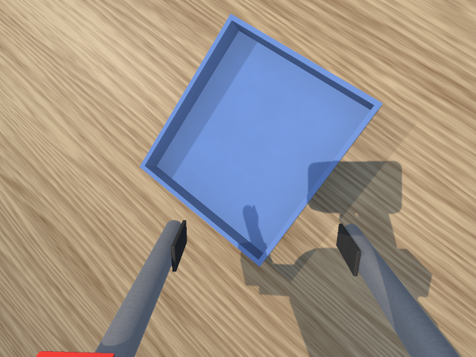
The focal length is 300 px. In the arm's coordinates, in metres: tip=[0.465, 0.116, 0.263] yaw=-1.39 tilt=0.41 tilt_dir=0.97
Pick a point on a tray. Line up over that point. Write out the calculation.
Tray: at (256, 137)
Going straight down, the gripper lands at: (307, 195)
Offset right in the image ~ -0.082 m
Offset up in the image ~ 0.084 m
Image right, in the arm's axes = (cos(yaw), sin(yaw)) = (cos(-1.39), sin(-1.39)) = (0.180, -0.984)
Image up, in the arm's axes = (-sin(yaw), cos(yaw)) = (0.984, 0.180)
Move = offset right * image right + offset up * image up = -0.082 * (0.180, -0.984) + 0.084 * (0.984, 0.180) = (0.068, 0.096) m
New position = tip + move = (0.465, 0.116) + (0.068, 0.096) = (0.533, 0.212) m
Length of the move = sqrt(0.068**2 + 0.096**2) = 0.118 m
Lined up already (within 0.02 m)? 0.118 >= 0.02, so no
